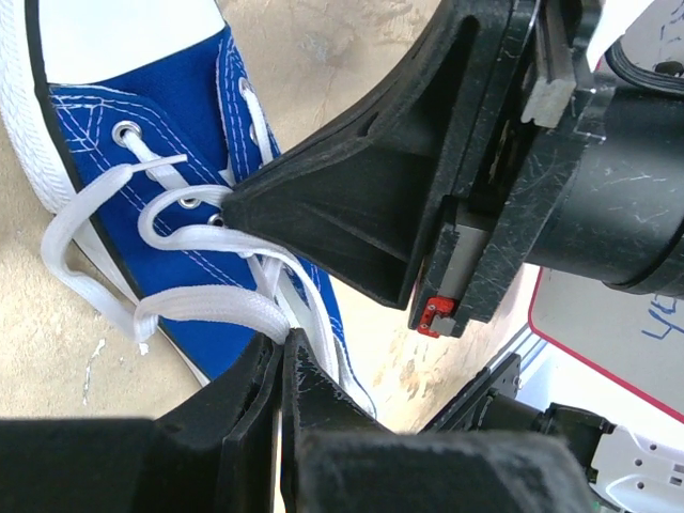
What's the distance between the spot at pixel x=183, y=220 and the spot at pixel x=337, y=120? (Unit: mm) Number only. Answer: 70
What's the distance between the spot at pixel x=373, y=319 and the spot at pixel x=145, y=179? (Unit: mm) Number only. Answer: 231
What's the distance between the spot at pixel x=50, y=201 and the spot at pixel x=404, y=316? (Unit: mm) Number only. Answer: 293
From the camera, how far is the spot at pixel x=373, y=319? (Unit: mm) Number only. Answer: 356
